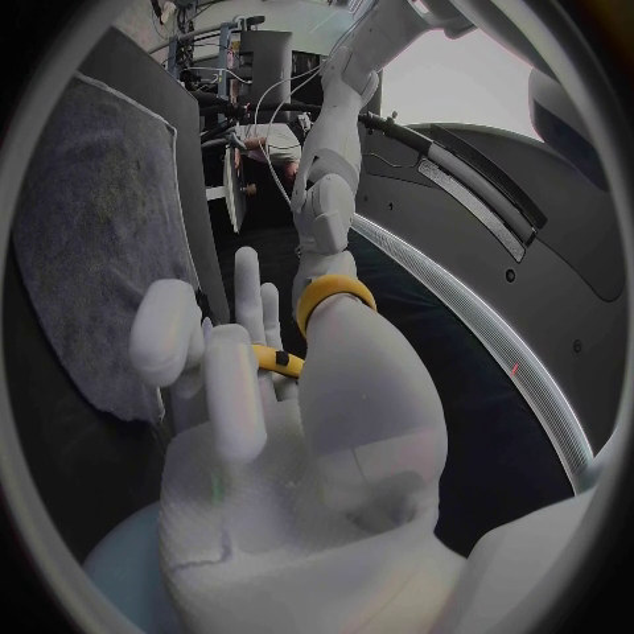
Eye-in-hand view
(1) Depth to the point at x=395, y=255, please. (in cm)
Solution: The depth is 192 cm.
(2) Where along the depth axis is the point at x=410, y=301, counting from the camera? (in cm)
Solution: It's roughly 142 cm from the lens.
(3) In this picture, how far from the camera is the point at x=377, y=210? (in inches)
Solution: The camera is 82 in from the point at x=377, y=210.
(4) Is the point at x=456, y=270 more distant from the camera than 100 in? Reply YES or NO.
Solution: NO
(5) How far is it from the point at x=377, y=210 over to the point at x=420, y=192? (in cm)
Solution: Straight line: 75 cm.
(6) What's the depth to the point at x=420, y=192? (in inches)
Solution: About 54 in from the camera.
